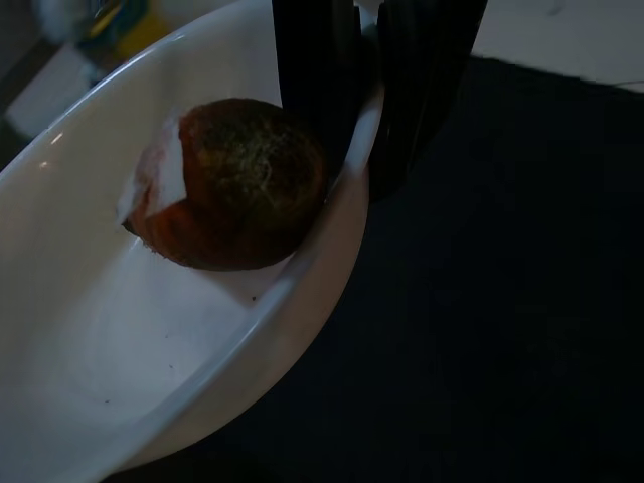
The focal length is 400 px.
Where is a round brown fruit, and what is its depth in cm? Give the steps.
Position in the image: (256, 180)
Opposite edges: (183, 161), (309, 228)
Size in the image = √((309 − 183)² + (228 − 161)²) = 143 px
Physical size ≈ 2.5 cm
Depth = focal length × physical size / size in the image = 400 × 2.5 / 143 = 7.0 cm
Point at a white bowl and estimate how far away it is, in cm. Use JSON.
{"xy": [133, 352], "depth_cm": 13.8}
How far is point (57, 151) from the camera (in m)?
0.16
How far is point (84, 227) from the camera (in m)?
0.17
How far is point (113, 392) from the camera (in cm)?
13.2
